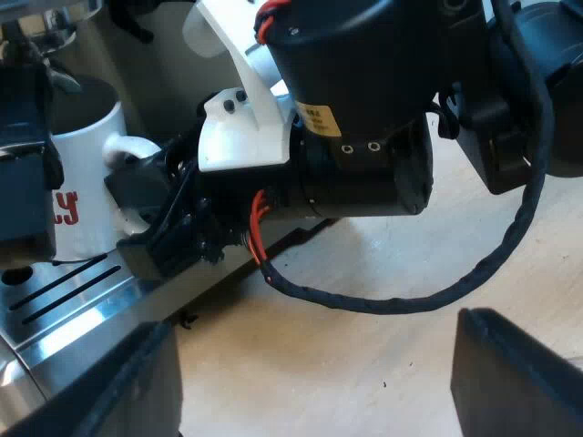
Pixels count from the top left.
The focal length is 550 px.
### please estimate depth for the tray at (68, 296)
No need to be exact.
Around 34 centimetres.

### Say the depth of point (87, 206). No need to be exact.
Point (87, 206) sits about 34 centimetres away.

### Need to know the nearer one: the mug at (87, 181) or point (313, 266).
The closer one is the mug at (87, 181).

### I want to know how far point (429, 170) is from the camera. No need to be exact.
The camera is 26 centimetres from point (429, 170).

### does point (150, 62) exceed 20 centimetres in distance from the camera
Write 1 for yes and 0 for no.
1

